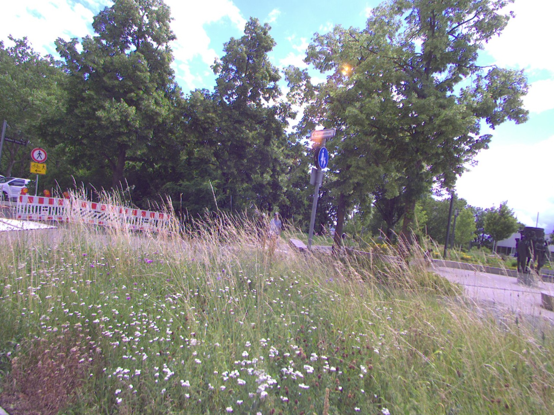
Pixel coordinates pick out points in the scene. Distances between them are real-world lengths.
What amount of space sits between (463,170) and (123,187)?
1629cm

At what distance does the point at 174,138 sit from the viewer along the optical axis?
18.3 m

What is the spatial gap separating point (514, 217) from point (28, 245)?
3703cm

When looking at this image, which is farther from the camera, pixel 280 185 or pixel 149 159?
pixel 149 159

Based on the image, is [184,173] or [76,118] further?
[184,173]

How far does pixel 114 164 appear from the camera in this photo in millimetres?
22268

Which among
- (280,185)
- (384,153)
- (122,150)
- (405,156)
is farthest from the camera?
(122,150)

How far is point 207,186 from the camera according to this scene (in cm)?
1555

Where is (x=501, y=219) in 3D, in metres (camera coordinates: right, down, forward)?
(20.71, 1.04, 32.09)

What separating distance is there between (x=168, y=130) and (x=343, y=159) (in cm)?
981

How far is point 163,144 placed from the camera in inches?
669

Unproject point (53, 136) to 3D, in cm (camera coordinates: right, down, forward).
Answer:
(-1031, -314, 1554)

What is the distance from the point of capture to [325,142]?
22.1 ft

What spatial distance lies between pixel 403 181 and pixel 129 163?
579 inches

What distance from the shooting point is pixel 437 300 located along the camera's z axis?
454 centimetres

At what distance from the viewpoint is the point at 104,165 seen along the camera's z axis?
22.5 m

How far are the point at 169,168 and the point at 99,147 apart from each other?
480 cm

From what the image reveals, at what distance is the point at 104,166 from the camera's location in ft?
73.8

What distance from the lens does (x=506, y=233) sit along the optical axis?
31716 mm

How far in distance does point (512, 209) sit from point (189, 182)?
2966 centimetres

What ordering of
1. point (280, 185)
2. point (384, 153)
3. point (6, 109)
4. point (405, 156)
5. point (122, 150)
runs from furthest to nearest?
point (6, 109) > point (122, 150) > point (280, 185) > point (384, 153) > point (405, 156)

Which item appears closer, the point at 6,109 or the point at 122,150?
the point at 122,150

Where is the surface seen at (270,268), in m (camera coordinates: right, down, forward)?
(-0.10, 0.89, 5.12)
